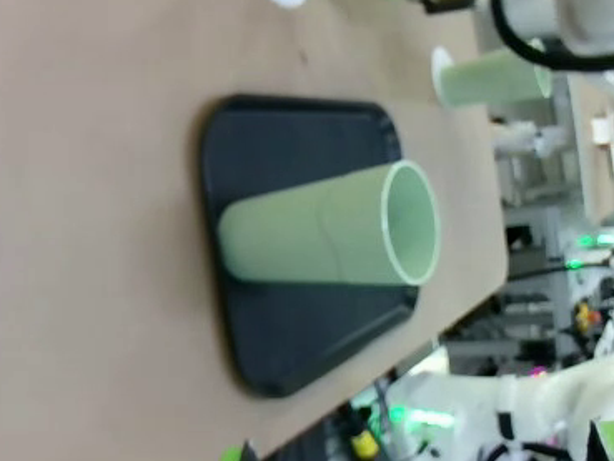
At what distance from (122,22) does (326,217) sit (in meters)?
0.21

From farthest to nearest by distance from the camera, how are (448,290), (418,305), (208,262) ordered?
(448,290) → (418,305) → (208,262)

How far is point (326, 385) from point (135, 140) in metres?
0.30

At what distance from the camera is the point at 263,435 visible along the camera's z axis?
0.51m

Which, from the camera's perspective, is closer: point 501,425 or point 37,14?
point 37,14

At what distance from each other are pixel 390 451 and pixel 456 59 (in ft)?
2.17

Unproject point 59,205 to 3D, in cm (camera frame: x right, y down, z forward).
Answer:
(-16.1, -1.6, 37.1)

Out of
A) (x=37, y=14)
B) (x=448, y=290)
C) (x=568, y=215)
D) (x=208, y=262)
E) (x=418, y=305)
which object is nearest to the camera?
(x=37, y=14)

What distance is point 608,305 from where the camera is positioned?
7.929 ft

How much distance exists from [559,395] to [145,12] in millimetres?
792

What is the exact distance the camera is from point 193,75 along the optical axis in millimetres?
478

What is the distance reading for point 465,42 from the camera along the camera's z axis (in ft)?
3.32

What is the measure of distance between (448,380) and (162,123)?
2.425 feet

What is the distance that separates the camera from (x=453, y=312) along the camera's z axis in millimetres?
852

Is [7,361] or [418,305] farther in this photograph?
[418,305]

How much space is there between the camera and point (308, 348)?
57.0 centimetres

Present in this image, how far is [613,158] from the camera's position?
2.42 m

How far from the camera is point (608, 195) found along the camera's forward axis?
228.9cm

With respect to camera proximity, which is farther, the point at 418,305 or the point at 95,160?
the point at 418,305

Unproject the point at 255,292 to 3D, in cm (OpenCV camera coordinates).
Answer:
(-4.4, 5.2, 51.6)

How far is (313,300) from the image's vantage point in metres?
0.58

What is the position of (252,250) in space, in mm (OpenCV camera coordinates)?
(-42, 15, 460)

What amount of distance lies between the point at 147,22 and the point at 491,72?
0.55 meters
